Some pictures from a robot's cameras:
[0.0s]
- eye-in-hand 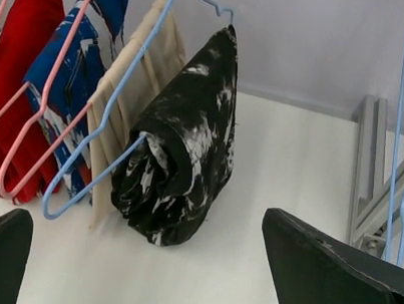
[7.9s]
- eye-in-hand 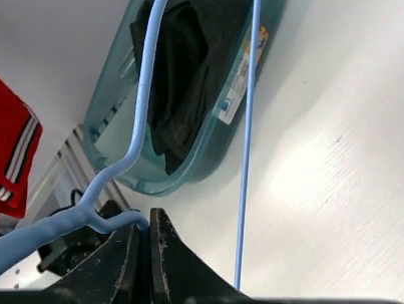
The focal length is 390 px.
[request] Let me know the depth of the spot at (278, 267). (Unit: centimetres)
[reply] 44 cm, roughly.
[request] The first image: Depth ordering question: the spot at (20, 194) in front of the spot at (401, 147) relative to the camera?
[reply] Yes.
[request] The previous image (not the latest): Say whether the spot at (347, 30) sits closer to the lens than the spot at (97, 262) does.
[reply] No.
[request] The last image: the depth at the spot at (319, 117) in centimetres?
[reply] Maybe 46 cm.
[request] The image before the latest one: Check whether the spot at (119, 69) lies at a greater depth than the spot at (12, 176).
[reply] No.
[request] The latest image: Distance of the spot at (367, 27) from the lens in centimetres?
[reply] The depth is 46 cm.
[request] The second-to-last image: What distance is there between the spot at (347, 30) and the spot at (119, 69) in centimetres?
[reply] Best guess: 44 cm.
